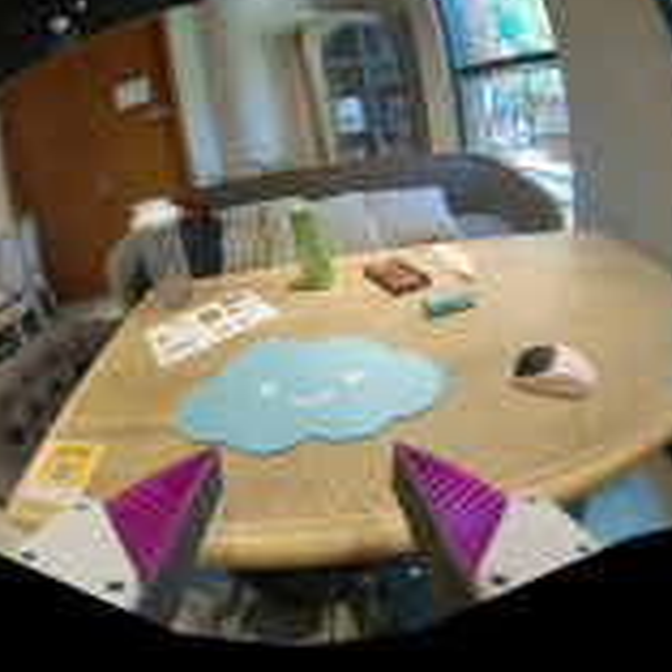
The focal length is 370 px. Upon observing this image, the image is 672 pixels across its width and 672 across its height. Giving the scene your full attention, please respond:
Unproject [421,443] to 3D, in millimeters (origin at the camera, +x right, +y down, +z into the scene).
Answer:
(86, 105, 353)

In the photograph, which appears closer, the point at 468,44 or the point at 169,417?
the point at 169,417

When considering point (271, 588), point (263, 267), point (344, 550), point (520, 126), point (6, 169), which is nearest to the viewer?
point (344, 550)

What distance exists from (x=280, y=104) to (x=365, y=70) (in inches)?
29.40

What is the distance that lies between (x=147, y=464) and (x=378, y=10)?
3.528 meters

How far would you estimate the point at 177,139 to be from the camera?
2.610 metres

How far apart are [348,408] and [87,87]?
353.1 centimetres

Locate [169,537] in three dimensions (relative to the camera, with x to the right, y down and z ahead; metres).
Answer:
(-0.044, 0.058, 0.086)

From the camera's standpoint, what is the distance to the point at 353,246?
137.2cm

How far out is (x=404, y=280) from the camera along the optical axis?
2.090 feet

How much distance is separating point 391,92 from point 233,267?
2.049 meters

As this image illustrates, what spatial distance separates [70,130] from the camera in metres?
2.275

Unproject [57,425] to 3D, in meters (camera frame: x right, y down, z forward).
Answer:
(-0.385, 0.137, 0.409)

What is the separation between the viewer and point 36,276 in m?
2.347

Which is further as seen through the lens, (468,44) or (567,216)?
(468,44)

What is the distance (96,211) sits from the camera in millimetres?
2671

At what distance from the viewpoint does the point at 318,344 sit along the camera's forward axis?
1.713 ft

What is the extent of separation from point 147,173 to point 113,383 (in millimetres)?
2889

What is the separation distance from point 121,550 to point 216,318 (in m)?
0.587

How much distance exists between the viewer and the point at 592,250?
699 millimetres

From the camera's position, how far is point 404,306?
0.590 meters

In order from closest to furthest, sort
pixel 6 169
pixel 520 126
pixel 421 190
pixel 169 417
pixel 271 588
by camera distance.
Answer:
pixel 169 417 < pixel 271 588 < pixel 421 190 < pixel 520 126 < pixel 6 169
